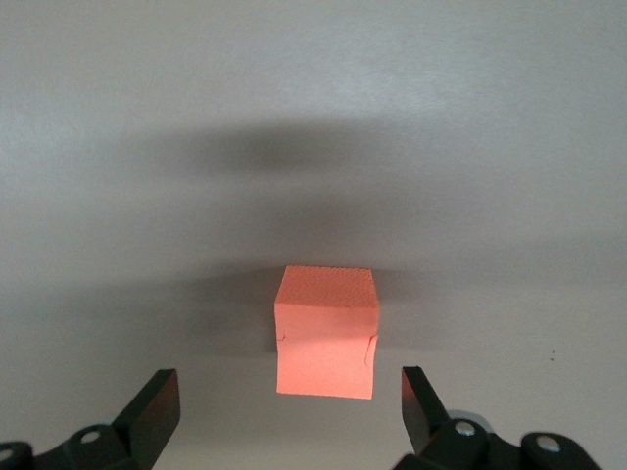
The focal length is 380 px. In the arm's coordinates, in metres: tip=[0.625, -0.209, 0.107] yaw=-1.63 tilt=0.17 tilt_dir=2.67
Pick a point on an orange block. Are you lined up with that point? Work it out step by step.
Orange block: at (325, 305)
Spot straight below the gripper: (304, 307)
Error right in the image ~ 0.013 m
Error up in the image ~ 0.001 m
Image right, in the arm's axes = (cos(yaw), sin(yaw)) = (cos(-1.63), sin(-1.63)) = (-0.059, -0.998)
Image up, in the arm's axes = (-sin(yaw), cos(yaw)) = (0.998, -0.059)
Move = error right * image right + error up * image up = 0.013 * (-0.059, -0.998) + 0.001 * (0.998, -0.059) = (0.000, -0.013) m
Target = tip + move = (0.625, -0.209) + (0.000, -0.013) = (0.625, -0.222) m
Distance to move = sqrt(0.000**2 + (-0.013)**2) = 0.013 m
Lined up (within 0.02 m)? 0.013 < 0.02, so yes
